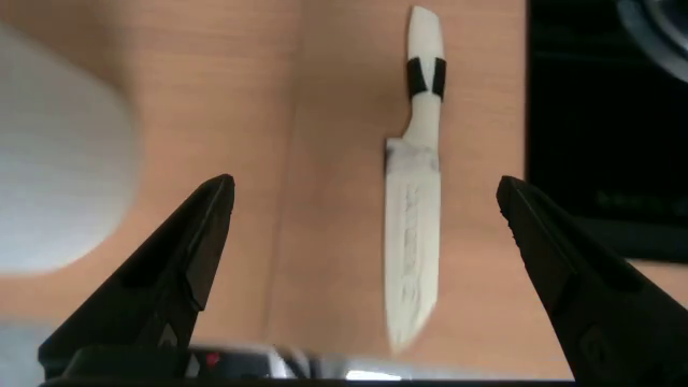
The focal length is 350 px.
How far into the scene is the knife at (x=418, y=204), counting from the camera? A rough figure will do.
29 cm
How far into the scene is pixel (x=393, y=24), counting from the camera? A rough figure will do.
33 cm
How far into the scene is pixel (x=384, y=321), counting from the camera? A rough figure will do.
29 cm
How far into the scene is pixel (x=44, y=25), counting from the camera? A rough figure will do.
34 cm
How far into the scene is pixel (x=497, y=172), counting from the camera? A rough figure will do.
30 cm
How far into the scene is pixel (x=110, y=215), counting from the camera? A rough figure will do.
29 cm
